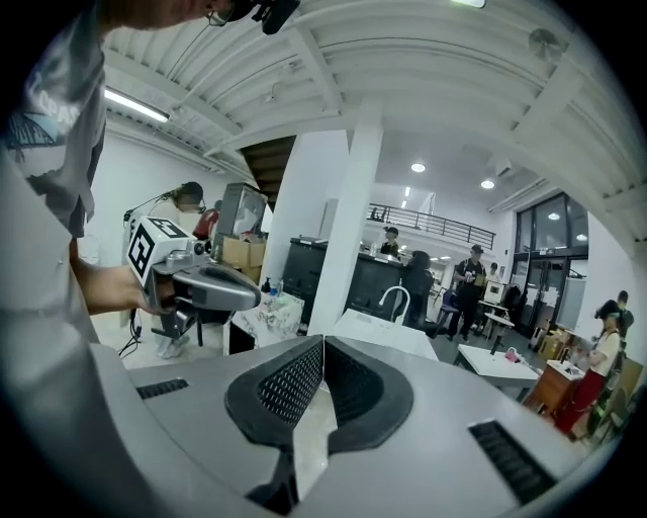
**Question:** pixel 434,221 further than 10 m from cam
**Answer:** no

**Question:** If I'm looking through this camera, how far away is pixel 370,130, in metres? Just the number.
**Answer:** 1.07

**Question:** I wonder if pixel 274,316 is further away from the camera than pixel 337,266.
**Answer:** no

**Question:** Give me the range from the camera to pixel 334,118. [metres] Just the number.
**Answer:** 1.27

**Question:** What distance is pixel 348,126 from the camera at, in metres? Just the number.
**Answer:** 1.34

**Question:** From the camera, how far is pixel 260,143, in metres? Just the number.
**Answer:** 2.01

